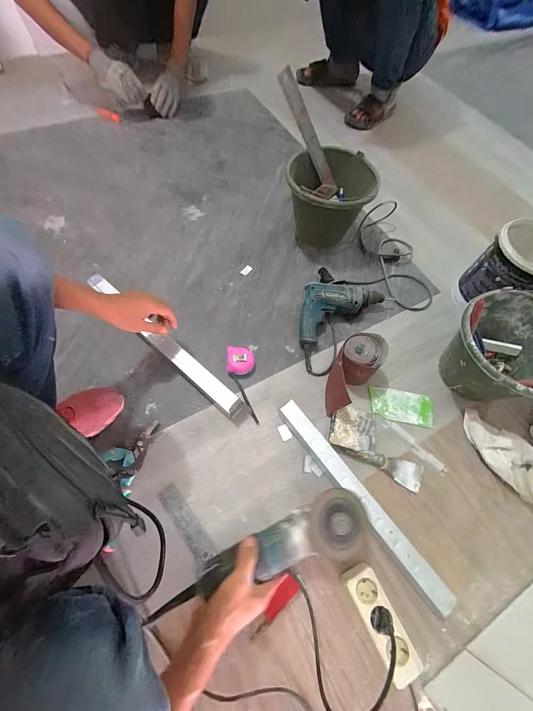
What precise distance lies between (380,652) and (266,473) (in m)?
0.332

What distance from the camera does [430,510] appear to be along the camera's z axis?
505mm

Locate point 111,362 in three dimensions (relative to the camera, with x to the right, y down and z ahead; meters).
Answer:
(-0.366, 0.022, 0.650)

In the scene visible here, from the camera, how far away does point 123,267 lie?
2.533 feet

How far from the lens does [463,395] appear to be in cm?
60.3

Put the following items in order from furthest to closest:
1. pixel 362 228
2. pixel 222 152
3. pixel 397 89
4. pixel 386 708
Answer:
pixel 397 89
pixel 222 152
pixel 362 228
pixel 386 708

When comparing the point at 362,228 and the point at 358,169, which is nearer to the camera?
the point at 358,169

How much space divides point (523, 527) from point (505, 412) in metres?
0.250

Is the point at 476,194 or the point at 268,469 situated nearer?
the point at 268,469

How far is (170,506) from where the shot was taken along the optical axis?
1.651ft

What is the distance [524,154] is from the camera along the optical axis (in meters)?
0.971

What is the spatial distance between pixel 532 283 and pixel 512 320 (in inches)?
3.40

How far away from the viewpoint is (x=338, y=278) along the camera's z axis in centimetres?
79.7

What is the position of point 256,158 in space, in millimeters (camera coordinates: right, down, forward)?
(-33, -721, 1072)

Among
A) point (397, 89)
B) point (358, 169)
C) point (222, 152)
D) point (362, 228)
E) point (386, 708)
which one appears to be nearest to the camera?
point (386, 708)

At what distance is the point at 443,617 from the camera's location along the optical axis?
0.422m

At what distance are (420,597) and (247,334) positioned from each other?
2.128 feet

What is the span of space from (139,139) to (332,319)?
95.2 cm

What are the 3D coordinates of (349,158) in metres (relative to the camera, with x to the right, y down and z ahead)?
(0.228, -0.526, 0.773)

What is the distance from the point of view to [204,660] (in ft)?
0.911

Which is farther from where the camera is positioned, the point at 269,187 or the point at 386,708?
the point at 269,187

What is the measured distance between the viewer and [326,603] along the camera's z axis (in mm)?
433

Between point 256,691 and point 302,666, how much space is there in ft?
0.259
